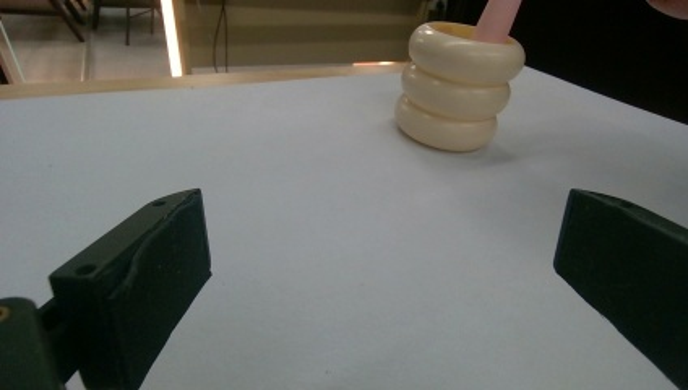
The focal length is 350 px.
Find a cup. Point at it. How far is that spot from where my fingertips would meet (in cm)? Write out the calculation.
Where the fingertips would meet: at (375, 201), depth ≈ 11.2 cm
Cup: at (456, 75), depth ≈ 29.5 cm
Ahead = object depth - fingertip depth = 29.5 - 11.2 = 18.3 cm
Right of the fingertips ≈ 8.5 cm
Down from the fingertips ≈ -10.2 cm
Total distance = sqrt(ahead^2 + right^2 + down^2) = sqrt(18.3^2 + 8.5^2 + (-10.2)^2) = 22.6 cm
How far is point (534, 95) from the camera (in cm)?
52.1
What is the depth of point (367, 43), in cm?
166.8
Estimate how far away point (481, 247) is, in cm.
23.4
